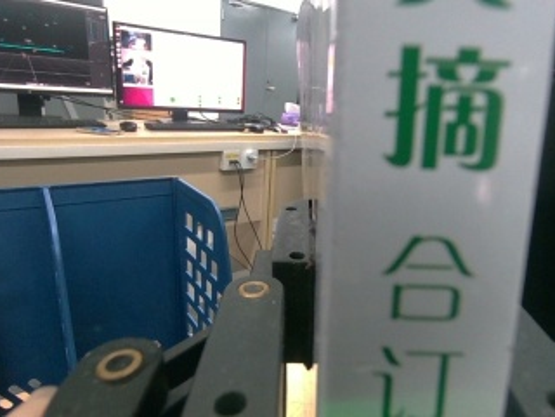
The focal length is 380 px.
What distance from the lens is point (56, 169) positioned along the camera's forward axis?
1310 mm

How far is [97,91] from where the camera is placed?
5.476 ft

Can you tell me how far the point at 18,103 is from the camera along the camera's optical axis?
1.606 meters

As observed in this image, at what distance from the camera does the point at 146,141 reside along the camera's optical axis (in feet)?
4.783

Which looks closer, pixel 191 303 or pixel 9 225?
pixel 9 225

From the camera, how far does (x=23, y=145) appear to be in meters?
1.243

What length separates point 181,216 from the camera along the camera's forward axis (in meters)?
0.286

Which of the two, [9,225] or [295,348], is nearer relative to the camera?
[295,348]

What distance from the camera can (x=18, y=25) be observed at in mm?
1478

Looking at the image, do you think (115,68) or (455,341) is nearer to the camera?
(455,341)

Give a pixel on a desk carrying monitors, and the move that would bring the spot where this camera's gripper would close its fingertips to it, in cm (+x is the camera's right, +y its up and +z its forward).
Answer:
[167, 141], offset (-44.3, 26.7, 138.7)

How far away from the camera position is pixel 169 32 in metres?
1.734

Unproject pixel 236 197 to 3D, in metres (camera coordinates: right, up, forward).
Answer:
(-0.181, 0.051, 1.729)

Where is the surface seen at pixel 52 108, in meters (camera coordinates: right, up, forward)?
(-1.005, 0.449, 1.764)

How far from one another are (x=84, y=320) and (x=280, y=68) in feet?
15.790

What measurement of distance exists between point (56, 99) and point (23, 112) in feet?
0.522

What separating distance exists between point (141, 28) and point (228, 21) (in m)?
2.271

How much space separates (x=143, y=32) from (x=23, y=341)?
5.611 ft
